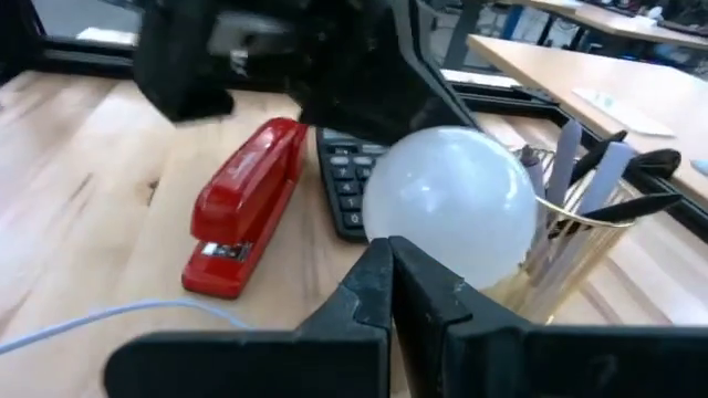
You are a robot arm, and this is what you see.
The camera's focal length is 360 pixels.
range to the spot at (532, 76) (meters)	0.731
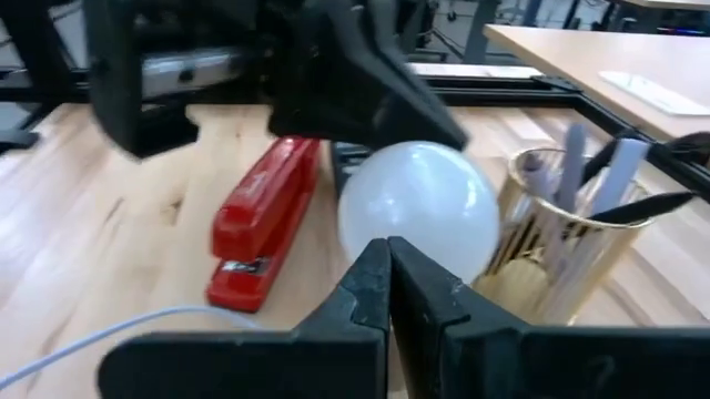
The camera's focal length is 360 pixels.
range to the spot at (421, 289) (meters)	0.074
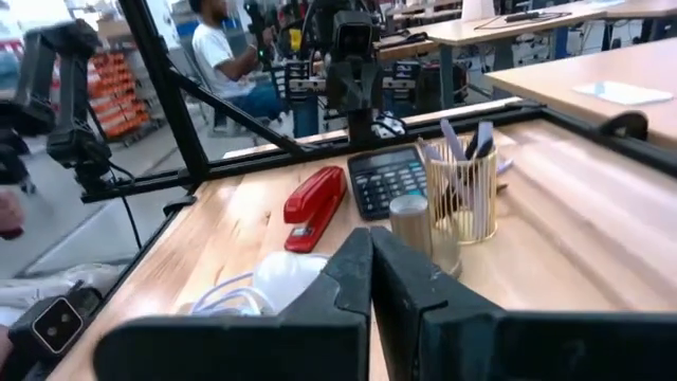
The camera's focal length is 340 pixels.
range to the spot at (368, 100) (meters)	0.392
